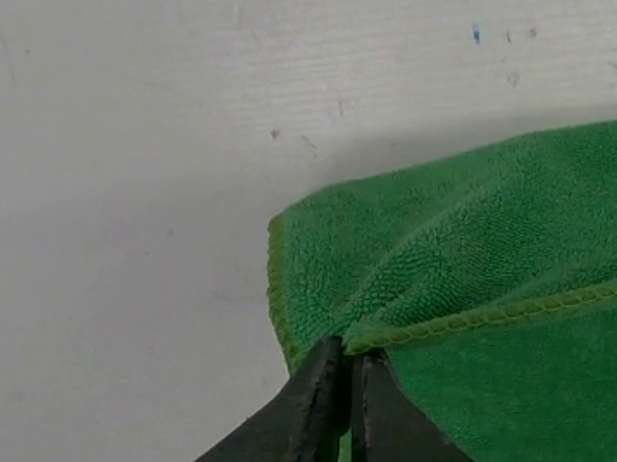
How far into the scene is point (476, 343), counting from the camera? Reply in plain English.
I'd estimate 22.0 cm.
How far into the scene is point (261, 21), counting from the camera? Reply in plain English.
I'd estimate 23.7 cm.
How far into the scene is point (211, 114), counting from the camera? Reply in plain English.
I'd estimate 24.8 cm.
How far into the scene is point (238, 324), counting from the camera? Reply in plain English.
I'd estimate 25.9 cm.
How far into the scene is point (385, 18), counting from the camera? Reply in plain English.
I'd estimate 22.6 cm.
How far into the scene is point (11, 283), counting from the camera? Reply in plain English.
I'd estimate 28.2 cm.
